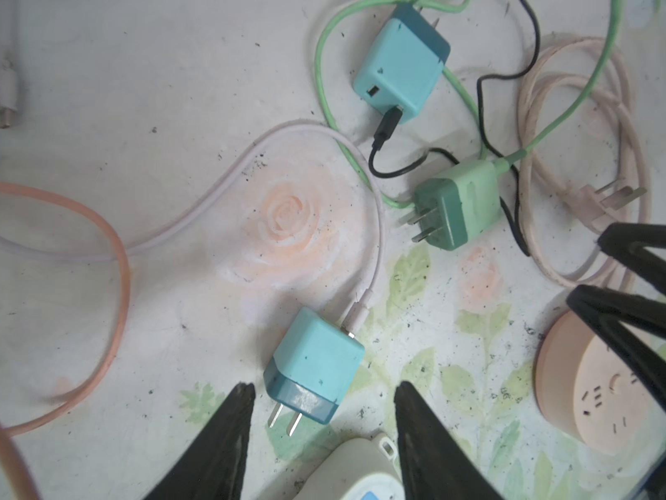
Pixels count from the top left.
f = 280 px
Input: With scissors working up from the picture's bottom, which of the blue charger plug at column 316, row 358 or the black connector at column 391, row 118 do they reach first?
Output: The blue charger plug
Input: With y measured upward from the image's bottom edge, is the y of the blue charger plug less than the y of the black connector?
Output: Yes
